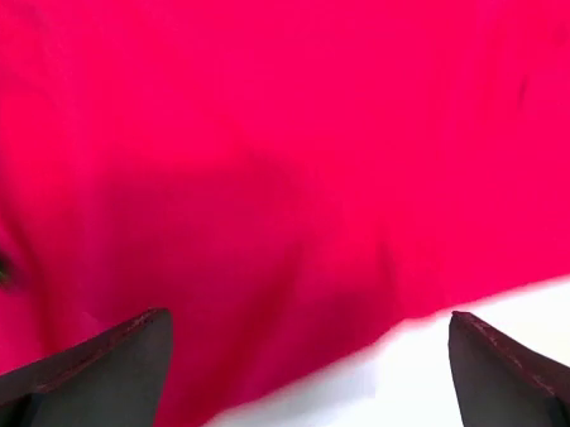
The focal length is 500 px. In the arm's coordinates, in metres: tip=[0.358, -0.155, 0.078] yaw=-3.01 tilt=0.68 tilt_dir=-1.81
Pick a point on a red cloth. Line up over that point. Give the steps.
Red cloth: pixel (302, 154)
Where the gripper would land: (269, 265)
Error right in the image ≈ 0.015 m
Error up in the image ≈ 0.045 m
Image right, in the arm's axes = (cos(yaw), sin(yaw)) = (cos(-3.01), sin(-3.01)) = (-0.991, -0.131)
Image up, in the arm's axes = (-sin(yaw), cos(yaw)) = (0.131, -0.991)
Move = error right * image right + error up * image up = 0.015 * (-0.991, -0.131) + 0.045 * (0.131, -0.991) = (-0.009, -0.047) m
New position = tip + move = (0.358, -0.155) + (-0.009, -0.047) = (0.349, -0.202) m
Length of the move = sqrt((-0.009)^2 + (-0.047)^2) = 0.048 m
Lined up already (within 0.02 m)? 0.048 >= 0.02, so no
